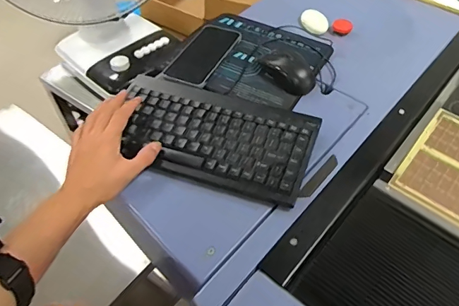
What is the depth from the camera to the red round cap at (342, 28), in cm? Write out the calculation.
Edges: (331, 27), (353, 27)
True size across the view ≈ 4.5 cm
Size in pixels = 353 - 331 = 22 px
Focal length ≈ 420 px
Distance = focal length · true size / size in pixels = 420 · 4.5 / 22 = 85.9 cm
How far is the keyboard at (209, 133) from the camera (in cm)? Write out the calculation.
Edges: (127, 88), (316, 138)
True size across the view ≈ 27.4 cm
Size in pixels = √((316 - 127)² + (138 - 88)²) = 196 px
Distance = focal length · true size / size in pixels = 420 · 27.4 / 196 = 58.7 cm
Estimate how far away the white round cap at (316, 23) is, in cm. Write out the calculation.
Edges: (299, 22), (328, 22)
True size across the view ≈ 5.9 cm
Size in pixels = 328 - 299 = 29 px
Distance = focal length · true size / size in pixels = 420 · 5.9 / 29 = 85.4 cm
